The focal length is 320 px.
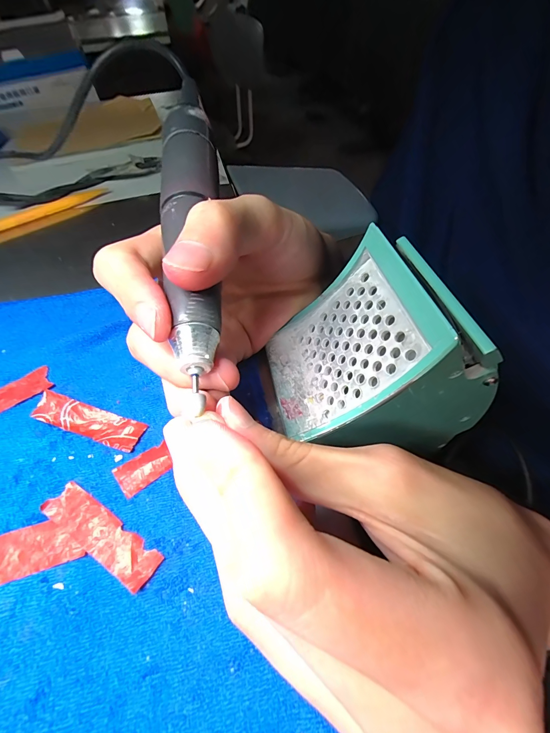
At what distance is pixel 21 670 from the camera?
0.372ft

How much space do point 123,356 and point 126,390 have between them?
25 mm

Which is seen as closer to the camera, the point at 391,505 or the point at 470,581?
the point at 470,581

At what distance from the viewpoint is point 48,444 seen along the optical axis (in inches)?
6.39

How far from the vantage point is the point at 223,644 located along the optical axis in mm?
117

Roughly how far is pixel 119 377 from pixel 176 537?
0.097 meters

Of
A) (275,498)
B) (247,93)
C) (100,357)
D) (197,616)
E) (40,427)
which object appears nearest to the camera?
(275,498)

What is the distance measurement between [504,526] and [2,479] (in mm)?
210

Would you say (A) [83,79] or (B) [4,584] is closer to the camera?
(B) [4,584]

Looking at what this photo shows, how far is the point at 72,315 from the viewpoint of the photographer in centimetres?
21.7

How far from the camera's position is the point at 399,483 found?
3.94 inches

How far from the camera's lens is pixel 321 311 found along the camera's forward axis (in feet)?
0.587

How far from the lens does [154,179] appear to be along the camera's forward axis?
0.352m

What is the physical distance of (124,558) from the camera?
0.131 m

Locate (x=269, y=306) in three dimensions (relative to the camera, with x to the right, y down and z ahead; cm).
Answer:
(-0.3, -3.4, 18.1)

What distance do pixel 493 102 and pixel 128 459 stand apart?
28.6 centimetres

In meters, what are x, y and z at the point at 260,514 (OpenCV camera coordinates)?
(-0.003, 0.032, 0.068)

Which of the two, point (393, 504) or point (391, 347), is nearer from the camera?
point (393, 504)

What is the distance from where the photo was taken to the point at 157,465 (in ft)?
0.506

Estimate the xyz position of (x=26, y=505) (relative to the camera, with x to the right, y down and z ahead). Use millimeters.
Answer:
(-114, 64, 146)

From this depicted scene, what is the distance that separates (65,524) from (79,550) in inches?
0.55

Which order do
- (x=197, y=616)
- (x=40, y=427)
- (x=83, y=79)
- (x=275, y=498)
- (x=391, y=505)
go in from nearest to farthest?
(x=275, y=498) → (x=391, y=505) → (x=197, y=616) → (x=40, y=427) → (x=83, y=79)

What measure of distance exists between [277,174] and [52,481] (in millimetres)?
371
